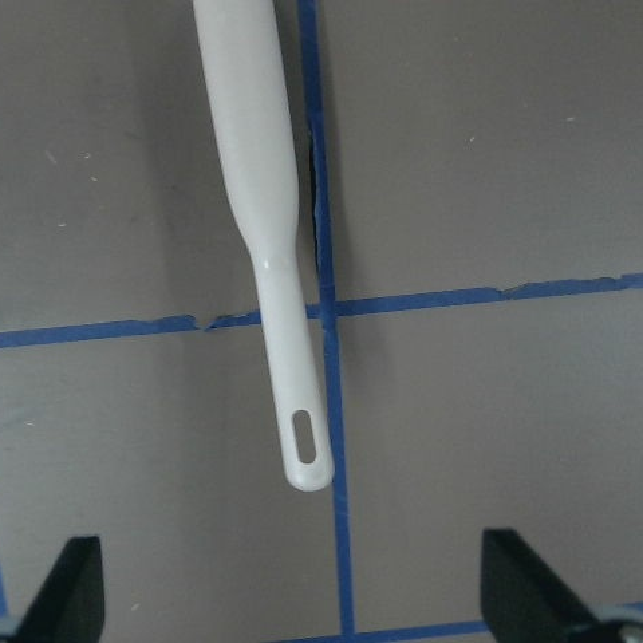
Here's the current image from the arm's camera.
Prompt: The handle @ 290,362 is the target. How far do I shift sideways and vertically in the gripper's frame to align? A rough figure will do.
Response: The gripper should go 1 cm right and 2 cm up.

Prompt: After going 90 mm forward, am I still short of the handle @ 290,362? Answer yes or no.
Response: Yes.

